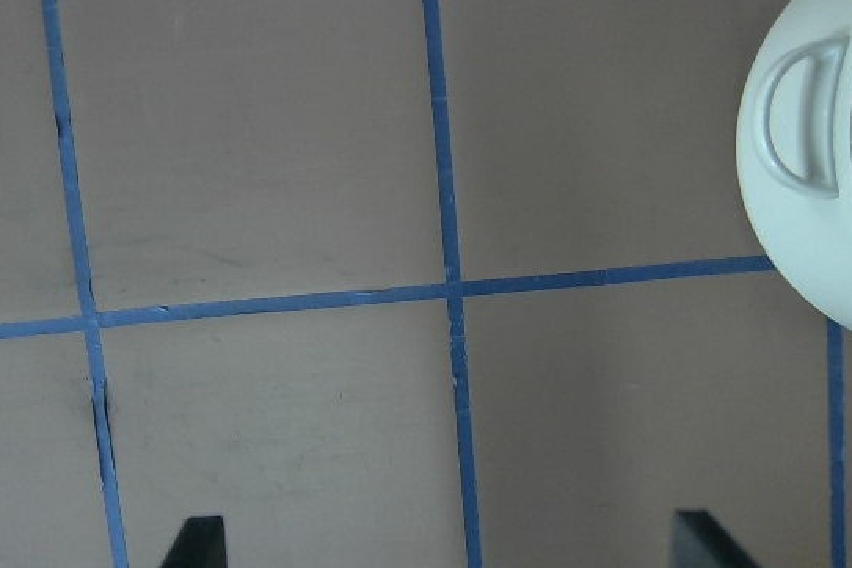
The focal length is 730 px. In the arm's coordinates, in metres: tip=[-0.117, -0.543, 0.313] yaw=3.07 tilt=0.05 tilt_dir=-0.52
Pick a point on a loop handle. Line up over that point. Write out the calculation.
Loop handle: at (797, 120)
Going straight down, the gripper lands at: (425, 316)
Gap right in the image ≈ 0.177 m
Gap up in the image ≈ 0.112 m
Image right, in the arm's axes = (cos(yaw), sin(yaw)) = (cos(3.07), sin(3.07)) = (-0.997, 0.072)
Image up, in the arm's axes = (-sin(yaw), cos(yaw)) = (-0.072, -0.997)
Move = gap right * image right + gap up * image up = 0.177 * (-0.997, 0.072) + 0.112 * (-0.072, -0.997) = (-0.185, -0.099) m
Goal = tip + move = (-0.117, -0.543) + (-0.185, -0.099) = (-0.302, -0.642) m
Distance to move = sqrt((-0.185)^2 + (-0.099)^2) = 0.210 m
Lined up before moving (within 0.02 m)? 0.210 >= 0.02, so no
